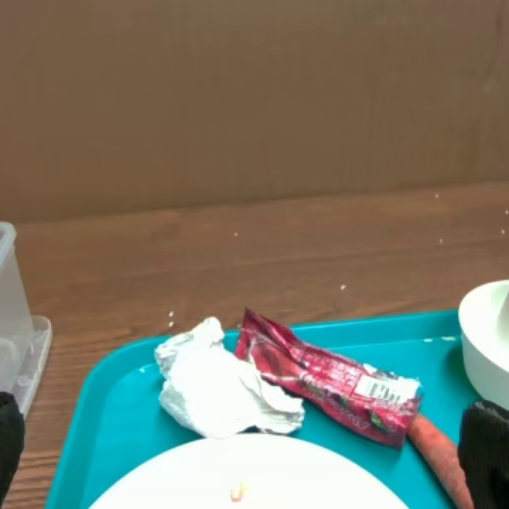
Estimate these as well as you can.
1. Tallying items from right to left across the image, does the red wrapper at pixel (352, 403) get tallied before the tissue at pixel (218, 398)?
Yes.
2. If this photo were printed on thin paper and viewed from the front, which side would the red wrapper at pixel (352, 403) be on, right or left?
Right.
